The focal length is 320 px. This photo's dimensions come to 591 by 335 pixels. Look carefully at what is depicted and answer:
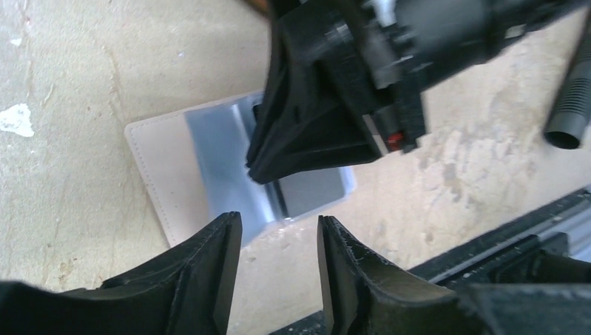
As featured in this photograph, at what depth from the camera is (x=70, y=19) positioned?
17.9cm

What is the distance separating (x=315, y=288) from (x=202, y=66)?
198 millimetres

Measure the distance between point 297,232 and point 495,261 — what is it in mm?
301

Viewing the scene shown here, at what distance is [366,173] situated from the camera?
0.295 meters

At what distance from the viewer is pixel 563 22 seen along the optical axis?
483 mm

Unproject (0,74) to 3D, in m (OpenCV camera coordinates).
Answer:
(-0.155, -0.049, 0.165)

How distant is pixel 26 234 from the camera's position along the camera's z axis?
0.568 feet

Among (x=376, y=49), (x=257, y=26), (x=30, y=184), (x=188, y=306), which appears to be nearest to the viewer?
(x=188, y=306)

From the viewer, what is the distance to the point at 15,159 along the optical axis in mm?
169

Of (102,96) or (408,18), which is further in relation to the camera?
(102,96)

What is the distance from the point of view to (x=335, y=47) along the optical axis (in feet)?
0.325

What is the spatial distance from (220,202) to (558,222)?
1.772 feet

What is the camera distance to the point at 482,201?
393 mm

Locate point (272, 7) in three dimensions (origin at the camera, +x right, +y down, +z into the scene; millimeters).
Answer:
(-9, -62, 123)

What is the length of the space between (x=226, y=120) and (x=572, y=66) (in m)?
0.552

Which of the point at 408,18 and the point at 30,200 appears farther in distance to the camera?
the point at 30,200

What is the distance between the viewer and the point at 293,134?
151 millimetres

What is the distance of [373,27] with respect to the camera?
0.317 ft

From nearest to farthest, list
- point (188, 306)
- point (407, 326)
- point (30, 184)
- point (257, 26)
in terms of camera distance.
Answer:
point (407, 326)
point (188, 306)
point (30, 184)
point (257, 26)

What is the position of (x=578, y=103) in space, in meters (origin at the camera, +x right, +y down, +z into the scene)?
(0.395, -0.090, 0.441)

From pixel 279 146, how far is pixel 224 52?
10.2 cm

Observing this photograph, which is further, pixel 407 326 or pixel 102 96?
pixel 102 96

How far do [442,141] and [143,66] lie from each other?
0.299m
